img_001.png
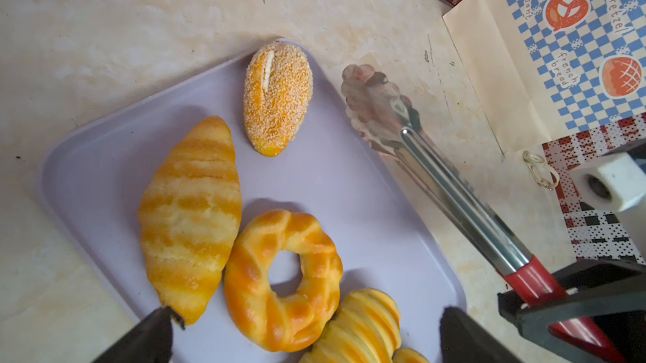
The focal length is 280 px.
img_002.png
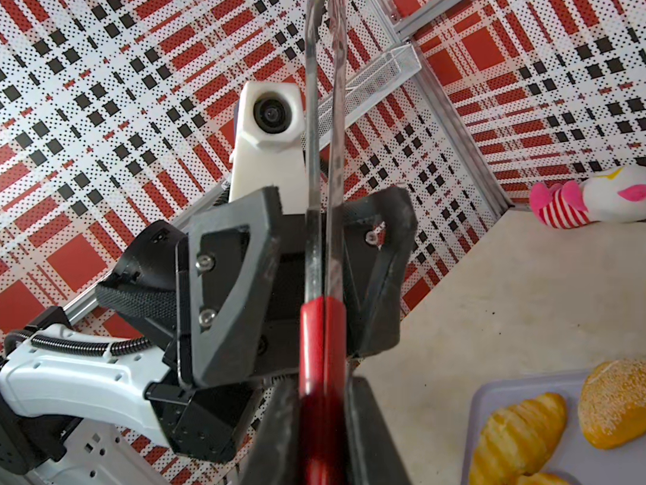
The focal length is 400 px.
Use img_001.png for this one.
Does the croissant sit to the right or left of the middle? left
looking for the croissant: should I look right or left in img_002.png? right
